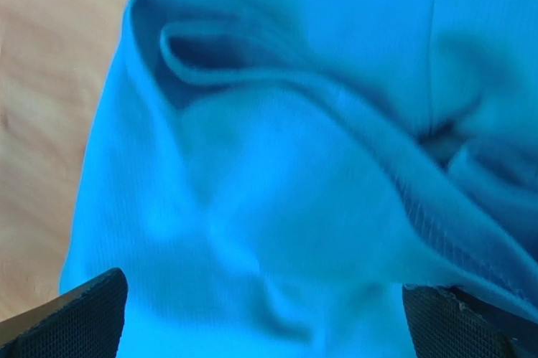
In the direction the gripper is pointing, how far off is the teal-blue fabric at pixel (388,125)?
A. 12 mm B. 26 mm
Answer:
B
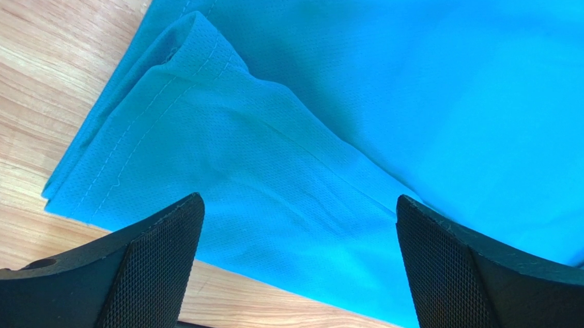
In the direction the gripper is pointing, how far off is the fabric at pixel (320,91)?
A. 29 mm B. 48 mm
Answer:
B
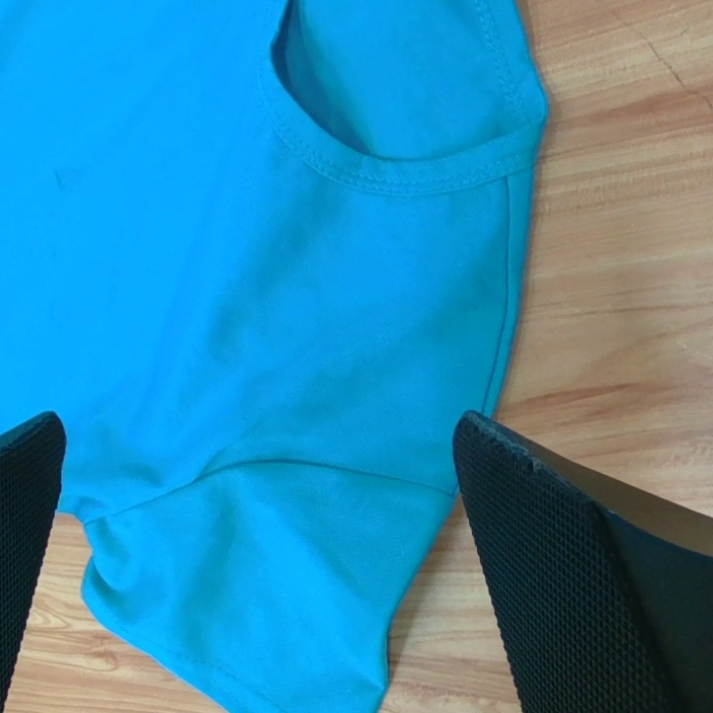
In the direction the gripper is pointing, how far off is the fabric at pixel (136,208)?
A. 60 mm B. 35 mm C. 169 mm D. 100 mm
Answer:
C
